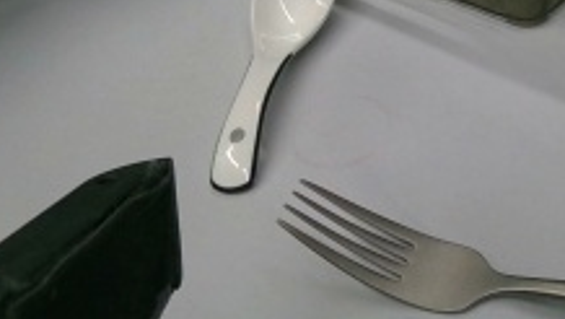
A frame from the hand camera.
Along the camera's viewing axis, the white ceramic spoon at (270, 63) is 24.0 centimeters out.
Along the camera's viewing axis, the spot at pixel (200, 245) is 19.9 centimeters out.
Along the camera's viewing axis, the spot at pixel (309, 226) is 19.0 centimeters out.
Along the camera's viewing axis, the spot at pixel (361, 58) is 24.4 centimeters out.
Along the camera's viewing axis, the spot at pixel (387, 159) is 19.9 centimeters out.
